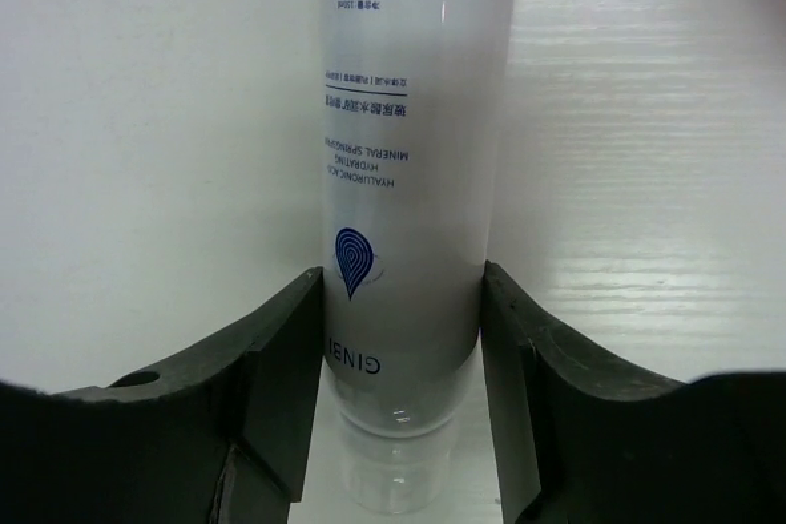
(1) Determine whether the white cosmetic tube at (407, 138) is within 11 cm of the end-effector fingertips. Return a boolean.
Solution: true
